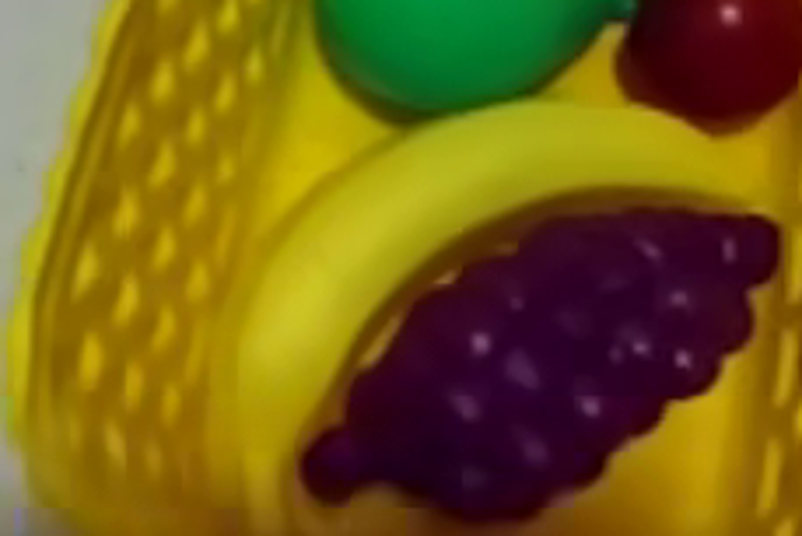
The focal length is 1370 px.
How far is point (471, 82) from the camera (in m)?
0.303
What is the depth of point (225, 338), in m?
0.294
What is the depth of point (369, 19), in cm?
29.6
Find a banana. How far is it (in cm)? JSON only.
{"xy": [534, 155], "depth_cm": 30.4}
